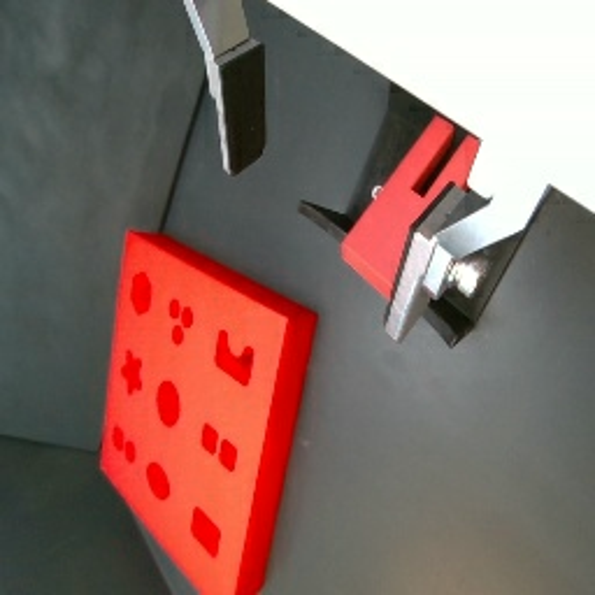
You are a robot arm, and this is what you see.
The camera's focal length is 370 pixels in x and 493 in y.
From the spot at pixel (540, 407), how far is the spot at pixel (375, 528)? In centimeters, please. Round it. 15 centimeters
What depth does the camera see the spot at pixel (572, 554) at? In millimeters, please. 231 millimeters
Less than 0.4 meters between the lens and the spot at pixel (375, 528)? yep
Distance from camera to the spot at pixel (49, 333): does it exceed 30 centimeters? yep
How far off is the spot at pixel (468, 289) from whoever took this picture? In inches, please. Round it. 10 inches
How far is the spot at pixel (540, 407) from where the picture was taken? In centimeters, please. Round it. 24 centimeters
